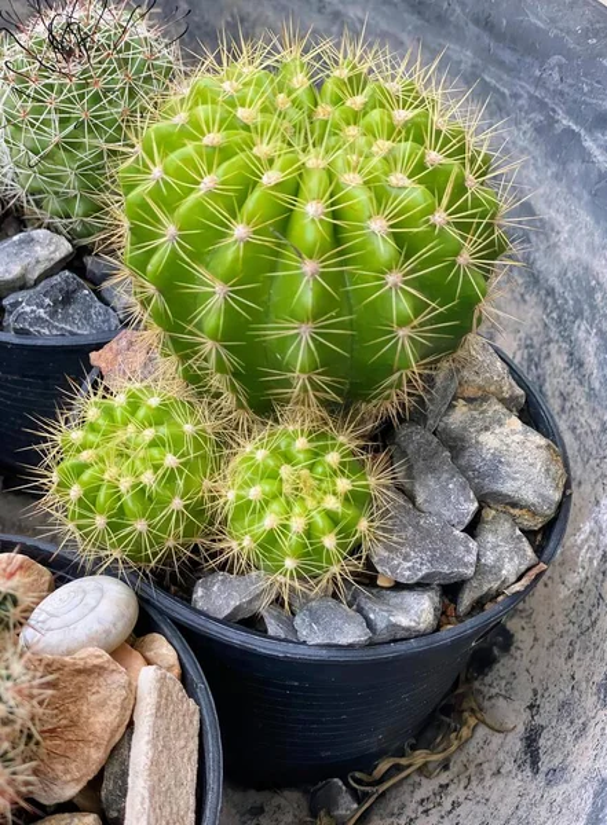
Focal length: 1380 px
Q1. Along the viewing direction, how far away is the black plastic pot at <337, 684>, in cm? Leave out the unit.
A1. 42.7

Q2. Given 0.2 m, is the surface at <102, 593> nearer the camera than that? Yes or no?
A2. No

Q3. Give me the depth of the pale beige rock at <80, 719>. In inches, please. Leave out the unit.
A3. 15.3

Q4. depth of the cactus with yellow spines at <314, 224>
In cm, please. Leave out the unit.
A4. 37.0

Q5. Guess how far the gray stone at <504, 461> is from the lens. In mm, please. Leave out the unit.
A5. 448

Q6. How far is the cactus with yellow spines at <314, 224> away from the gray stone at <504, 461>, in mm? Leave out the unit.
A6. 120

